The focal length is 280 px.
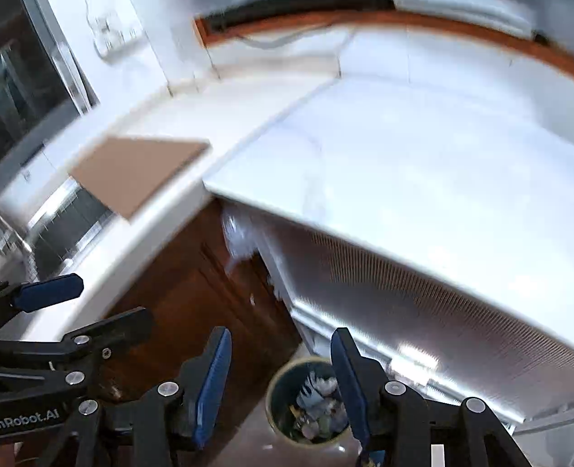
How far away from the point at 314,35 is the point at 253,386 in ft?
3.168

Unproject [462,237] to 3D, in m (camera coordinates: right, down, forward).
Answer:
(0.201, -0.001, 0.274)

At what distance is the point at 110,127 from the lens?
0.700 meters

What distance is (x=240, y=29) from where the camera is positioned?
2.015ft

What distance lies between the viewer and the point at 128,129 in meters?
0.738

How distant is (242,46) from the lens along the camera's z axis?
664 mm

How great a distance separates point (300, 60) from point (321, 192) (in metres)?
0.458

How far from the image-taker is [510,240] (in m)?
0.256

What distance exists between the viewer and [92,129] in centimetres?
65.8

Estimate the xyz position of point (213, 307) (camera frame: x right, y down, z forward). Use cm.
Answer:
(-13.8, 13.6, 49.8)

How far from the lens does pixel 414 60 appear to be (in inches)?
17.70

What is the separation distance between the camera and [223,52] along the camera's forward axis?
2.341ft

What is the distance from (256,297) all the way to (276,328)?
0.172m

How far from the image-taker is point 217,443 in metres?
0.728

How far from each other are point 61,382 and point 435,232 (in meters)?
0.341

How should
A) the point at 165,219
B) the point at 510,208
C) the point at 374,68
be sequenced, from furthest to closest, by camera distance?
1. the point at 374,68
2. the point at 165,219
3. the point at 510,208

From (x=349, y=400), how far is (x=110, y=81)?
37.16 inches

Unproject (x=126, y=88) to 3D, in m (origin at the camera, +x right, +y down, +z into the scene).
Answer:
(-0.489, -0.471, 0.683)

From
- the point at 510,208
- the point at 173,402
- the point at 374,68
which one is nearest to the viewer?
the point at 173,402

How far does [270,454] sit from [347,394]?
3.109 feet

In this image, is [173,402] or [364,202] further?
[364,202]

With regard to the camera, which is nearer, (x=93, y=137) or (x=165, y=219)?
(x=165, y=219)

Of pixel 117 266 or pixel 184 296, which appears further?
pixel 184 296
